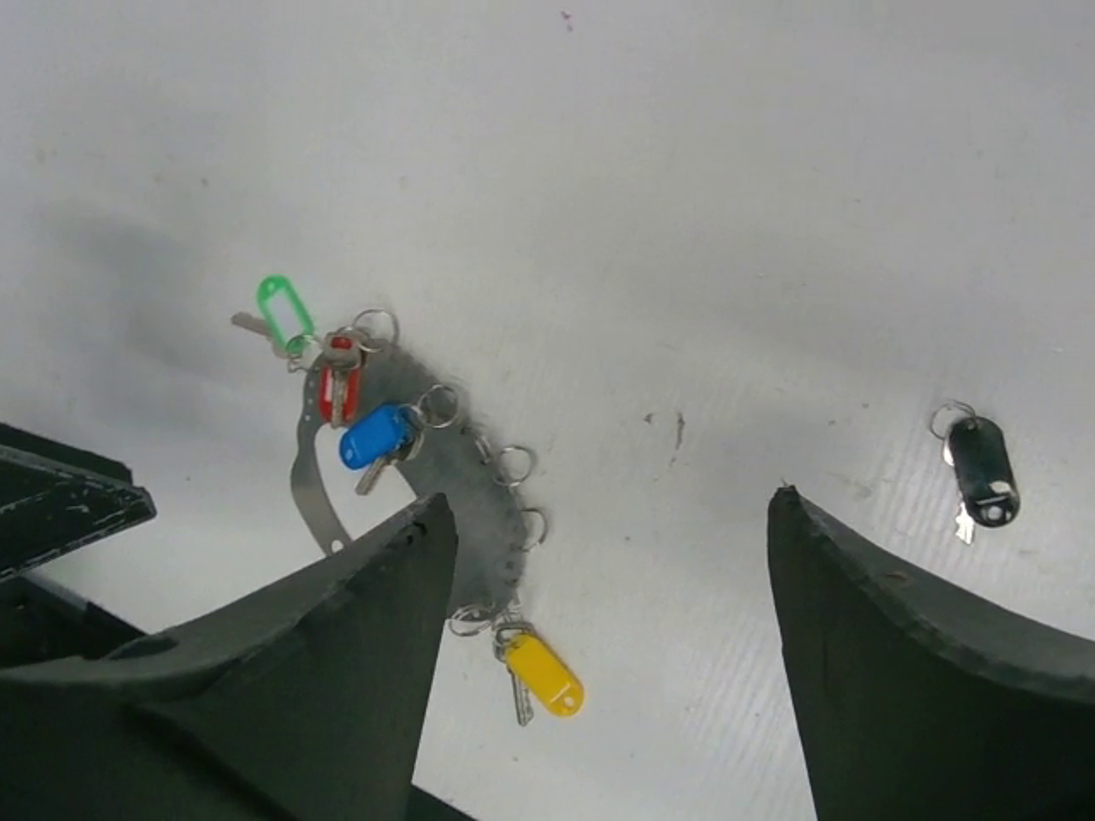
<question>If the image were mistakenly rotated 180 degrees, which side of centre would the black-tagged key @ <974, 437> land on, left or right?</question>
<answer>left</answer>
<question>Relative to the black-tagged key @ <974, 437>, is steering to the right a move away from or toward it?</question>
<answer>toward</answer>
